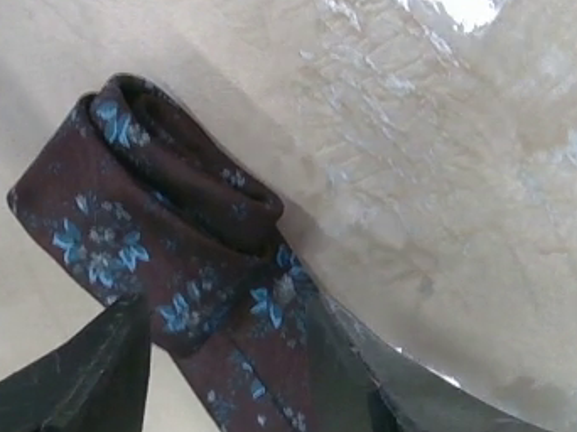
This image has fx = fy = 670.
Question: Of the two, pixel (135,372) and pixel (395,58), which is closest to the camera? Tell me briefly.
Answer: It looks like pixel (135,372) is nearer.

Question: Of the two, pixel (513,51) and pixel (194,361), which is closest to the camera? Tell me briefly.
Answer: It looks like pixel (513,51) is nearer.

Question: Is the separation between pixel (459,331) and the camera under 0.4 meters?
Answer: yes

Question: What distance separates pixel (267,321) from the camera? A rough figure will do. Tell me briefly.
Answer: Approximately 0.20 meters.

Question: Range to pixel (456,188)? A rough figure will do. Tell me briefly.
Answer: About 0.19 meters from the camera.

